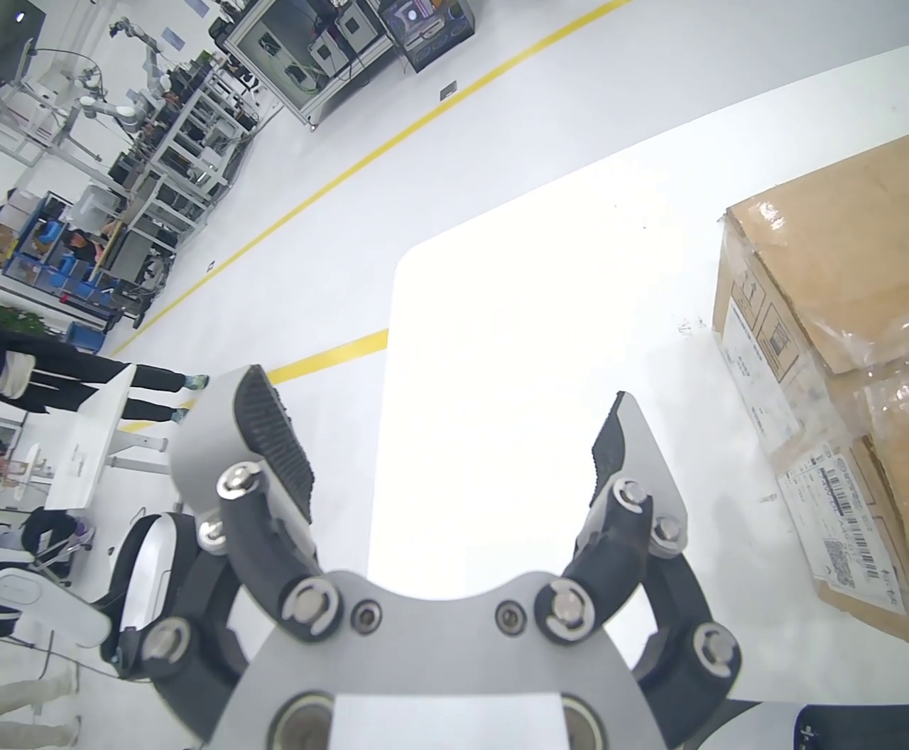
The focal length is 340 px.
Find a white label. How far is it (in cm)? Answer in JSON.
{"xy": [775, 420], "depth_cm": 22.6}
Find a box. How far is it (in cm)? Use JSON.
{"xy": [812, 285], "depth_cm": 16.0}
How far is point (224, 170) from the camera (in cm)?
379.0
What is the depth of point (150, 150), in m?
3.522
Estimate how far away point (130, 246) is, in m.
4.039
